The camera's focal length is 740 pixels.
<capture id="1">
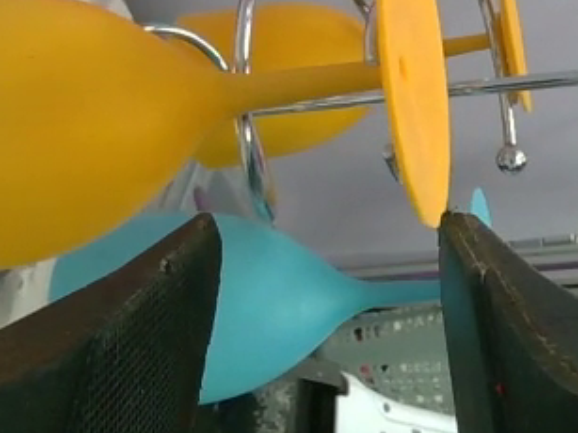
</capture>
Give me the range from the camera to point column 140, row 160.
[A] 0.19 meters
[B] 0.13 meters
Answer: [A]
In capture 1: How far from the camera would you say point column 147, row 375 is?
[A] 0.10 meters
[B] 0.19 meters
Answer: [A]
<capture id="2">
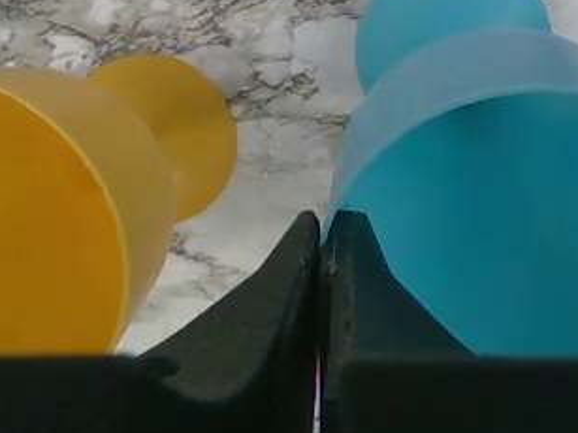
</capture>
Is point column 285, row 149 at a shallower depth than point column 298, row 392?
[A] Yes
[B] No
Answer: [B]
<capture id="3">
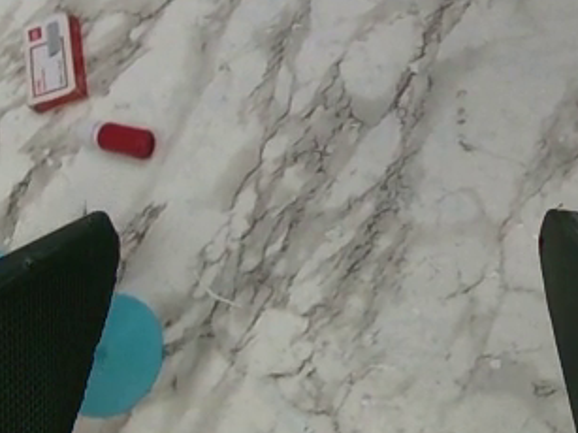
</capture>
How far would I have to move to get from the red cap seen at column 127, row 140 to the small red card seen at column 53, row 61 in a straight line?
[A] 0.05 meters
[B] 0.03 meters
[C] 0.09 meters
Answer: [C]
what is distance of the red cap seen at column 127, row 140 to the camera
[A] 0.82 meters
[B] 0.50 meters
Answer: [B]
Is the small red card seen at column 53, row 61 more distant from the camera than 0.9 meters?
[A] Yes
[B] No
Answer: [B]
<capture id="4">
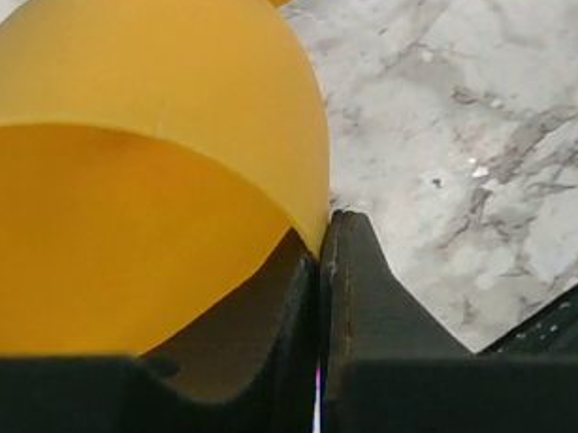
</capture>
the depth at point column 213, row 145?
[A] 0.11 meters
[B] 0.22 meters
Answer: [A]
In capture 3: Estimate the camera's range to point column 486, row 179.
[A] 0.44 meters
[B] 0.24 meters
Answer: [A]
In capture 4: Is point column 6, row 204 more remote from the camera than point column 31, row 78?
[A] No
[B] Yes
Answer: [B]
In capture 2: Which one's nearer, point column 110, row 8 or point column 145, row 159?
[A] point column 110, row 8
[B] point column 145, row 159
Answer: [B]
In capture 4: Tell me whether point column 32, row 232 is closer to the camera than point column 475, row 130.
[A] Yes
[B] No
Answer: [A]
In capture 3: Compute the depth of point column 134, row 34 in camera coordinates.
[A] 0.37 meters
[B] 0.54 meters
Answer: [B]
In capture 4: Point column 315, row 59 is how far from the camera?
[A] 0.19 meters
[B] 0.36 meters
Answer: [B]
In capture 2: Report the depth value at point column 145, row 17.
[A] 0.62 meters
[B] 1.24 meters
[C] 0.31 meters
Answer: [C]
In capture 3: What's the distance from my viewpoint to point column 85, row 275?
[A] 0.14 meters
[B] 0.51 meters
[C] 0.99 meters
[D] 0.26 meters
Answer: [A]
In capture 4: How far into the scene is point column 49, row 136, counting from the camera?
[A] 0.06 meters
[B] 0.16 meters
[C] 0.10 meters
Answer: [B]
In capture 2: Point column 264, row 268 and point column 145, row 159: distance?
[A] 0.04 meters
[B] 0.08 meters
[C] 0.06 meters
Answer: [B]
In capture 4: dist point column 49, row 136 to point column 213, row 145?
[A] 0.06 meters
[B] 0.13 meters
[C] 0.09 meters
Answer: [A]
